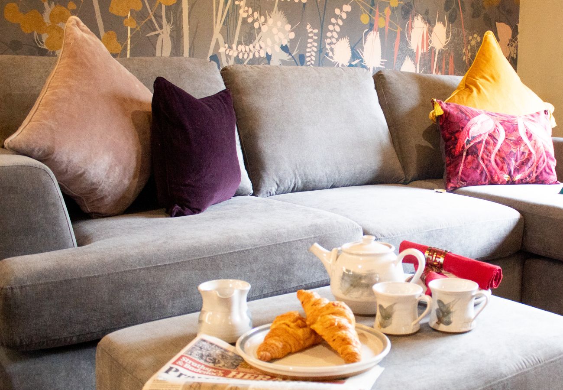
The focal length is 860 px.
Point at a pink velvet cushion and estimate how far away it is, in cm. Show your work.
Location: (90, 126)
Endpoints: (72, 16), (106, 214)
Apparent size = √((106 - 72)² + (214 - 16)²) = 201 px
Physical size ≈ 58.4 cm
Distance from the camera = focal length × physical size / apparent size = 860 × 58.4 / 201 = 249.9 cm
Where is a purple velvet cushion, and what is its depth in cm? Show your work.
Location: (192, 149)
Endpoints: (185, 91), (199, 212)
Apparent size = √((199 - 185)² + (212 - 91)²) = 122 px
Physical size ≈ 37.0 cm
Distance from the camera = focal length × physical size / apparent size = 860 × 37.0 / 122 = 260.8 cm
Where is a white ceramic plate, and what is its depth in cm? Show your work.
Location: (315, 356)
Endpoints: (242, 356), (388, 352)
Apparent size = √((388 - 242)² + (356 - 352)²) = 146 px
Physical size ≈ 29.9 cm
Distance from the camera = focal length × physical size / apparent size = 860 × 29.9 / 146 = 176.1 cm
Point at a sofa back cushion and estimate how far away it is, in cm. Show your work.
Location: (311, 127)
Endpoints: (223, 78), (400, 166)
Apparent size = √((400 - 223)² + (166 - 78)²) = 198 px
Physical size ≈ 71.7 cm
Distance from the camera = focal length × physical size / apparent size = 860 × 71.7 / 198 = 311.4 cm
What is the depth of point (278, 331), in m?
1.778
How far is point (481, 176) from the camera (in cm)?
311.8
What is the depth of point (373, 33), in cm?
380.3
